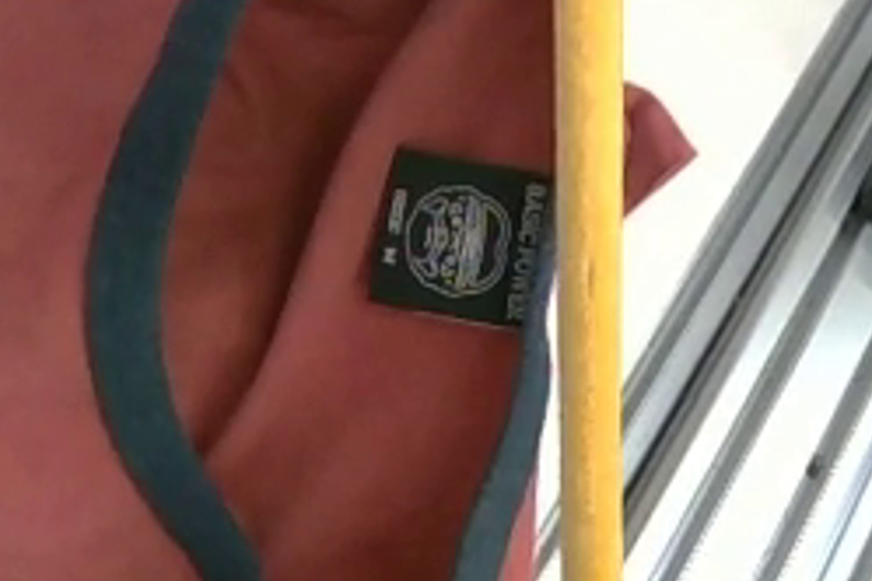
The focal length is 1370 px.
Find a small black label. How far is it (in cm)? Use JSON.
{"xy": [464, 225], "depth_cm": 33.8}
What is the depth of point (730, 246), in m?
0.454
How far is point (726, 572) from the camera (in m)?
0.424
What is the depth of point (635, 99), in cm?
41.7
